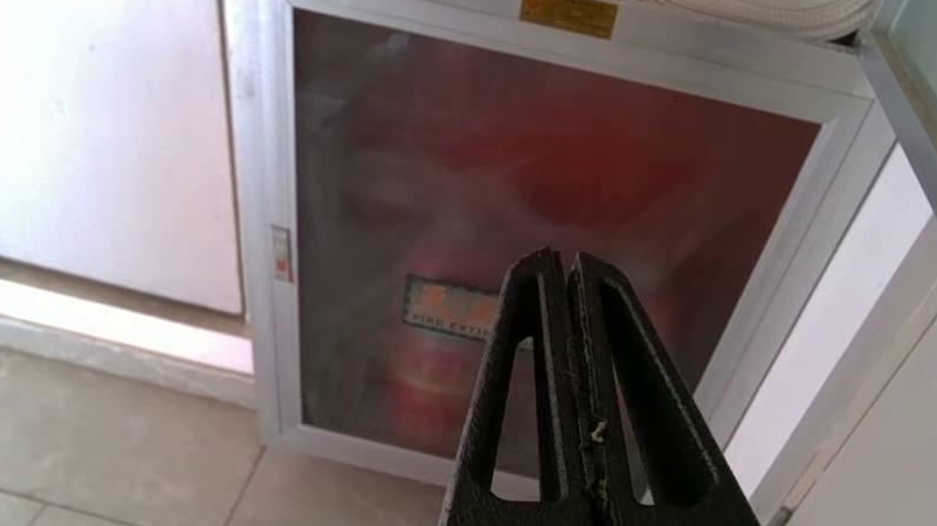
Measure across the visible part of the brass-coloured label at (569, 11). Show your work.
Actual size ≈ 9.2 cm
Opposite edges: (522, 1), (614, 22)
Size in the image = √((614 − 522)² + (22 − 1)²) = 94 px
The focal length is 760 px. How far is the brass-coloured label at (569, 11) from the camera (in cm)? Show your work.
Distance from the camera = focal length × actual size / size in the image = 760 × 9.2 / 94 = 74.4 cm
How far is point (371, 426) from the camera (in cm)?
119.4
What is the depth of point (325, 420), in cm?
120.2
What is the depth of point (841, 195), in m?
0.80
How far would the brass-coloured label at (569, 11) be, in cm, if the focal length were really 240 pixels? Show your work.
Distance from the camera = focal length × actual size / size in the image = 240 × 9.2 / 94 = 23.5 cm
